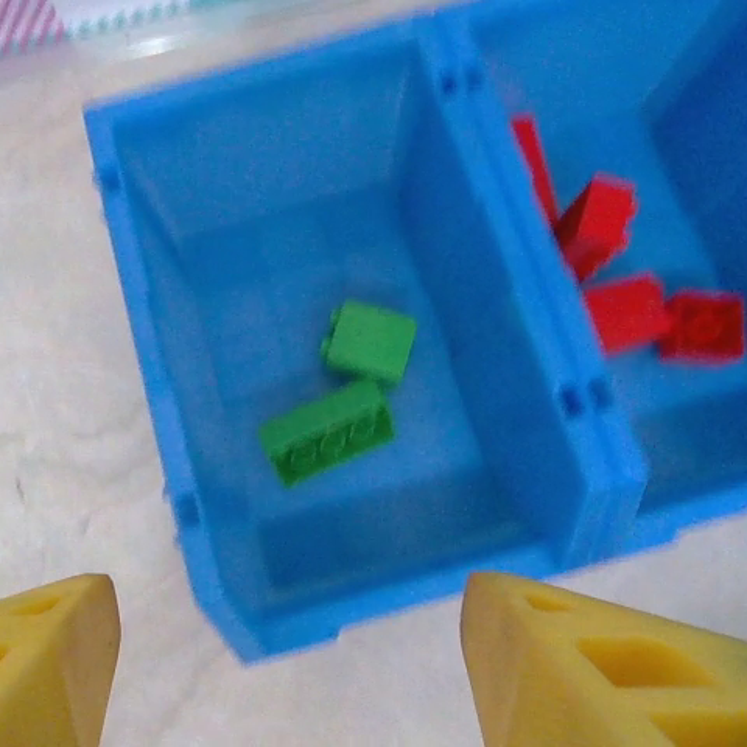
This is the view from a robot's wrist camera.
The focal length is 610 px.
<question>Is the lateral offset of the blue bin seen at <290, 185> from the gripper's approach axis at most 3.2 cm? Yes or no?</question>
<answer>yes</answer>
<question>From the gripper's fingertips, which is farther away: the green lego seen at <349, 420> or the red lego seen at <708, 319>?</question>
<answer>red lego</answer>
